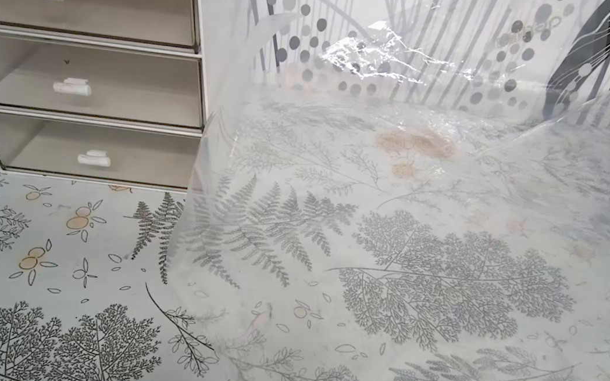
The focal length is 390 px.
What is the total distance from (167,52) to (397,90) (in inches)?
10.42

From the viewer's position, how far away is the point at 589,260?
11.17 inches

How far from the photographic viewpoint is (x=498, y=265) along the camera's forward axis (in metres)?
0.27

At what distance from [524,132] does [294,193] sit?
0.26 m

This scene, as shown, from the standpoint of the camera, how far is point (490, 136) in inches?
15.36

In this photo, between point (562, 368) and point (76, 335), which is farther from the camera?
point (562, 368)

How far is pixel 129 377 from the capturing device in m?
0.18

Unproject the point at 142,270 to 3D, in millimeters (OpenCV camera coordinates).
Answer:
(-99, 46, 230)

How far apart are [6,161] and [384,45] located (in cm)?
36.4

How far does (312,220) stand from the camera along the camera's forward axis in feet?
0.92

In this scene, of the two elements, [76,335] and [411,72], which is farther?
[411,72]

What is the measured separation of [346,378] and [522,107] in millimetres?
363

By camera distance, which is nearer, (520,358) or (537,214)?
(520,358)

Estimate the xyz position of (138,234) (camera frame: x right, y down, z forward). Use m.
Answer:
(-0.109, 0.028, 0.250)

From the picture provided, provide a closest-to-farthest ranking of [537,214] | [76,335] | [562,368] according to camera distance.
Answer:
[76,335] → [562,368] → [537,214]

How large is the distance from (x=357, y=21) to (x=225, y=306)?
12.85 inches

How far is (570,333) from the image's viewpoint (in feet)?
0.78

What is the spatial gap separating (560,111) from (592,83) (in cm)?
4.0

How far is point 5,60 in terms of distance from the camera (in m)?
0.25

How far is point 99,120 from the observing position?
0.26 metres

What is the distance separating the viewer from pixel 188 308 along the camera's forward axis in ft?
0.71

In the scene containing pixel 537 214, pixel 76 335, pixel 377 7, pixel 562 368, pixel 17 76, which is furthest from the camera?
pixel 377 7

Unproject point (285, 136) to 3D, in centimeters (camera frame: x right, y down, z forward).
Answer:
(-1.8, -4.4, 35.0)
